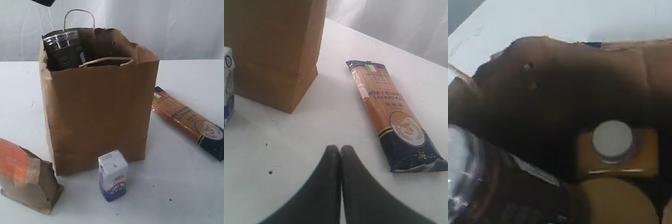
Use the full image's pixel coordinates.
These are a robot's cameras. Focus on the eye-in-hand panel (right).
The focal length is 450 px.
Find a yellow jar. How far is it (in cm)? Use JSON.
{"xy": [615, 149], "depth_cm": 40.4}
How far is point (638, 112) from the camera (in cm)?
41.2
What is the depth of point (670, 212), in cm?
26.0
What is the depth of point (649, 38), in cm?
64.8
